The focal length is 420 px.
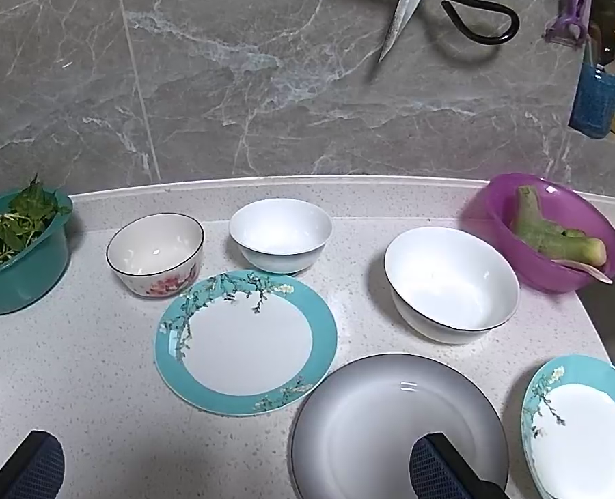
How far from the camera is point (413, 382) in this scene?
0.385 metres

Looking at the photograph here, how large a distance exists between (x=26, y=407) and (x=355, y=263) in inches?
15.75

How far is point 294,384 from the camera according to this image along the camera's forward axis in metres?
0.375

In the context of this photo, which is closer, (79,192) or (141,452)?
(141,452)

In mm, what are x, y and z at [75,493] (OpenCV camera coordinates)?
(-189, 195, 268)

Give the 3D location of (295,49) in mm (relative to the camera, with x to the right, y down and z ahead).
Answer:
(-5, -217, 423)

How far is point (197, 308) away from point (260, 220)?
154 mm

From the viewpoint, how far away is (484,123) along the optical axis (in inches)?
19.15

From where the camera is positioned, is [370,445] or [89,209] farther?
[89,209]

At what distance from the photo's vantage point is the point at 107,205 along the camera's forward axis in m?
0.513

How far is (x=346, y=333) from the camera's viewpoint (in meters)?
0.431

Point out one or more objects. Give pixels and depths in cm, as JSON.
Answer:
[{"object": "small white bowl", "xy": [280, 235], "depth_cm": 54.7}, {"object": "large white bowl", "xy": [452, 284], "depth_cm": 50.2}, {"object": "grey-rimmed plate", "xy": [393, 446], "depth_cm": 33.3}, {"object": "flower-patterned bowl", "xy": [155, 253], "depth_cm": 51.4}]

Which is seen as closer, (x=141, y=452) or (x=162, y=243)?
(x=141, y=452)

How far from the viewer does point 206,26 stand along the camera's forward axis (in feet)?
1.302

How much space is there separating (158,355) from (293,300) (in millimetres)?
156

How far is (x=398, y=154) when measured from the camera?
511mm

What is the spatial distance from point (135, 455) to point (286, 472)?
131 millimetres

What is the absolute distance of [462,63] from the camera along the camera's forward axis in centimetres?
43.9
